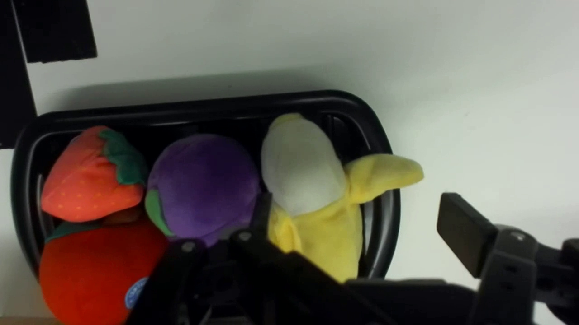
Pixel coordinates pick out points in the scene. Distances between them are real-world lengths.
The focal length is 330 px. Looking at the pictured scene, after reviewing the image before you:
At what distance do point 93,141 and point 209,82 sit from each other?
83mm

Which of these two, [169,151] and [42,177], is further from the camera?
[42,177]

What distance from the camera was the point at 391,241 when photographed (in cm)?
22.0

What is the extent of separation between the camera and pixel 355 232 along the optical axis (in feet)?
0.653

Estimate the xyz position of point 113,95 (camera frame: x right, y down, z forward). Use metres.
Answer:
(-0.126, -0.048, 0.237)

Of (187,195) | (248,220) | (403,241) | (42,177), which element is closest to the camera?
(187,195)

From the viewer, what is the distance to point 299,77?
233mm

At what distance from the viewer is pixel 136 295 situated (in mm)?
194

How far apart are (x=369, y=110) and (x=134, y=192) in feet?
0.501

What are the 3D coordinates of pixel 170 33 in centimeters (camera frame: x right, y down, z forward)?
(-8.2, -8.9, 22.7)

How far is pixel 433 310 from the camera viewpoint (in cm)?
8.5

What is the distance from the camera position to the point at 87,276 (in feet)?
0.606

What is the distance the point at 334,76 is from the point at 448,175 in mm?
112

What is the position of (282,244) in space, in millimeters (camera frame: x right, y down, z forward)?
(-5, 46, 188)

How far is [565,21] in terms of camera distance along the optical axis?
0.737ft

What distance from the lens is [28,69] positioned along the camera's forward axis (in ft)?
0.766

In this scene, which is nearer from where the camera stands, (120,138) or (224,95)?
(120,138)

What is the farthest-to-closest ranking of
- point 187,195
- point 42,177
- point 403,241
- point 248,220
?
point 403,241 > point 42,177 > point 248,220 > point 187,195

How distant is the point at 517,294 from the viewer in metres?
0.082

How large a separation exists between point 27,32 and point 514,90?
0.341 metres

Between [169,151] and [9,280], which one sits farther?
[9,280]

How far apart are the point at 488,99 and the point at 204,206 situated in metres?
0.207

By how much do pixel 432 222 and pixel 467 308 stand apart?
182 millimetres
